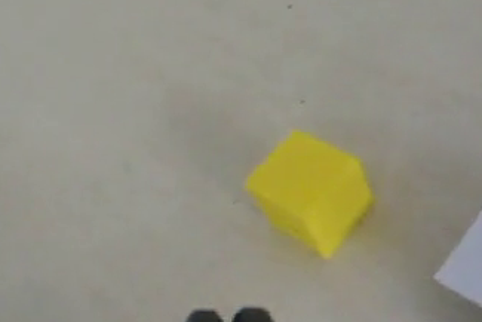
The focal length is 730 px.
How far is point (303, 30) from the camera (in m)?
0.706
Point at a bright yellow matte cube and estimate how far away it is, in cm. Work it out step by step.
Pixel: (310, 186)
Endpoints: (268, 155), (356, 222)
Size in the image = sqrt((356 - 268)^2 + (222 - 155)^2) = 111 px
Actual size ≈ 8.1 cm
Depth = focal length * actual size / size in the image = 730 * 8.1 / 111 = 53.3 cm
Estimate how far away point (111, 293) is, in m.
0.598
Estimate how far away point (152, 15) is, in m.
0.810
